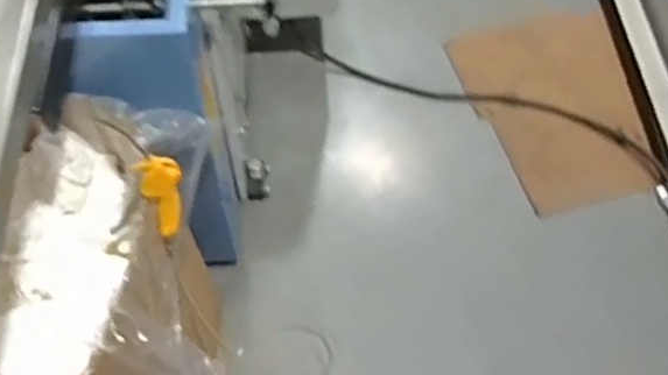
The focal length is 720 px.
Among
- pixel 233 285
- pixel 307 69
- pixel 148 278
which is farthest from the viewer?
pixel 307 69

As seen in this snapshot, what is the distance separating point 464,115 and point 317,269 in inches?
20.68

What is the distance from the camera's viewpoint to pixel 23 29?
77.2cm

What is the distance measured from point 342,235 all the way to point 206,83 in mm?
588

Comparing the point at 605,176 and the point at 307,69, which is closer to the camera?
the point at 605,176

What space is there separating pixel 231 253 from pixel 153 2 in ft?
2.01

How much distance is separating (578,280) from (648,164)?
11.85 inches

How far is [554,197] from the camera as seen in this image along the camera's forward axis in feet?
5.48

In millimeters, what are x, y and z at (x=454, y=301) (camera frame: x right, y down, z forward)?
(278, 263, 1693)

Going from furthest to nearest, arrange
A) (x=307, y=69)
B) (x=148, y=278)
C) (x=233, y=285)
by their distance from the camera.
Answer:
(x=307, y=69)
(x=233, y=285)
(x=148, y=278)

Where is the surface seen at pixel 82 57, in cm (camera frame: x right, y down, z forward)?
(-35.3, -18.2, 99.3)

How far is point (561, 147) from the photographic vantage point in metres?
1.69

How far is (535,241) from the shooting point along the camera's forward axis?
1.67 metres

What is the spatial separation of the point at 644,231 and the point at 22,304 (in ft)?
4.13

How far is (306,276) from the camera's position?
1649 mm

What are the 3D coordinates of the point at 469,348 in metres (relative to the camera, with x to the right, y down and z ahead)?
(0.305, 0.365, 1.654)

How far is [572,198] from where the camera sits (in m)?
1.66

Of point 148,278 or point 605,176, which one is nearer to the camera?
point 148,278

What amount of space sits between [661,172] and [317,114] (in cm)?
77.7

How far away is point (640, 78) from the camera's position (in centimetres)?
175.4

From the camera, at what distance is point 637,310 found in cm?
157.9

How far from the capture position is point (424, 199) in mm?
1760

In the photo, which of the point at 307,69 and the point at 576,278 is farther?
the point at 307,69
